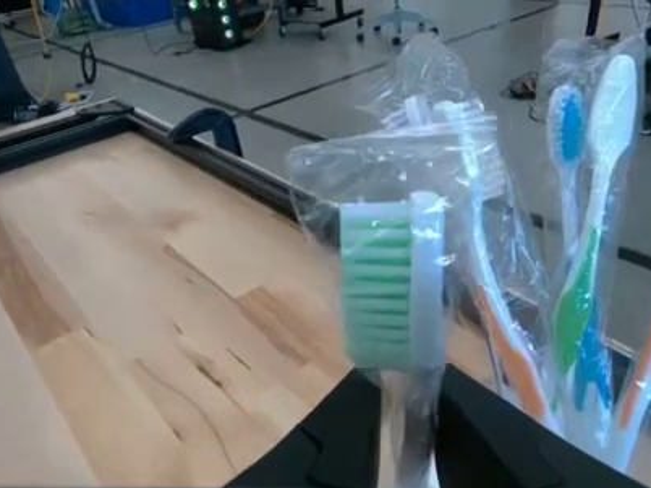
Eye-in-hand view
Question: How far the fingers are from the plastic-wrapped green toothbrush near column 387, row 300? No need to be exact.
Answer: 0.03 m

